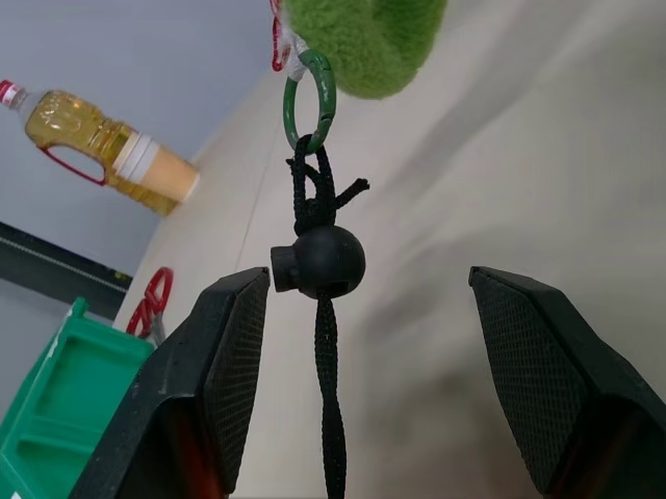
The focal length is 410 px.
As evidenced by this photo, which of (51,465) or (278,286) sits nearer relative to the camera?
(278,286)

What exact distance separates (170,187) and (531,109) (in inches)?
21.71

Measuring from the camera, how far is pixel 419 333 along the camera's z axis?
0.131m

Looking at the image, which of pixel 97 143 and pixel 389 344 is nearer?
pixel 389 344

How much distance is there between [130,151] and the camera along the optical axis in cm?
57.3

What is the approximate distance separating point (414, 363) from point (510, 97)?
0.345ft

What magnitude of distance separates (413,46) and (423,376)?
99mm

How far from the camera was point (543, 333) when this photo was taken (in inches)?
2.79

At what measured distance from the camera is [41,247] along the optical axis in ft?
2.655

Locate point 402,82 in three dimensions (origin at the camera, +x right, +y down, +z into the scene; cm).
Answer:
(2.1, -5.3, 12.8)

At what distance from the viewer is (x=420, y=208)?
164 mm

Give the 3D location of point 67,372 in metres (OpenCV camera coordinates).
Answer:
(-0.206, 0.095, 0.313)

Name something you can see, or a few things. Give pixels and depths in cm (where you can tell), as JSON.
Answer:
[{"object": "round black stopper", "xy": [319, 262], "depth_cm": 9.5}, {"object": "green ring", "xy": [309, 101]}]

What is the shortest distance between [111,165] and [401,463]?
2.016 ft

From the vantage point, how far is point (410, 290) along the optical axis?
0.475ft

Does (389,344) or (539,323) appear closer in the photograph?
(539,323)

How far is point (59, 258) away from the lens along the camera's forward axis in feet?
2.709

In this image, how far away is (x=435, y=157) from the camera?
173mm
